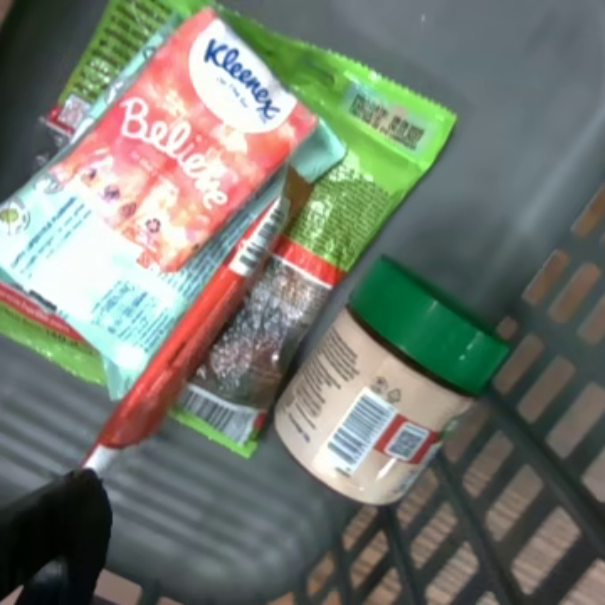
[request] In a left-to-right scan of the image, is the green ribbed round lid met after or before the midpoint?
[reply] after
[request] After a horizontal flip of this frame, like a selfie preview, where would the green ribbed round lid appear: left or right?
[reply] left
